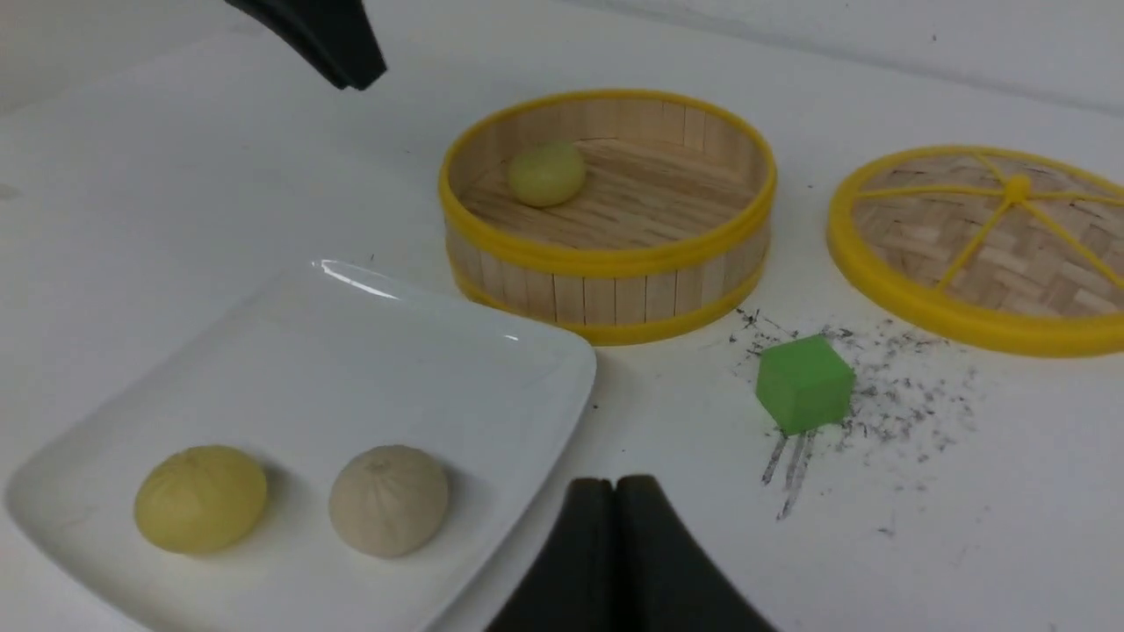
between the bamboo steamer basket near x=605, y=254 and the green cube near x=804, y=383, the smaller one irl is the green cube.
If the green cube near x=804, y=383 were picked up and set down at the bamboo steamer basket near x=605, y=254, it would have traveled across the image to the left.
With respect to the bamboo steamer basket near x=605, y=254, the beige bun near x=390, y=498 is positioned to the left in the frame.
Horizontally in the image, the flat woven lid near x=983, y=246 is, relative to the bamboo steamer basket near x=605, y=254, to the right.
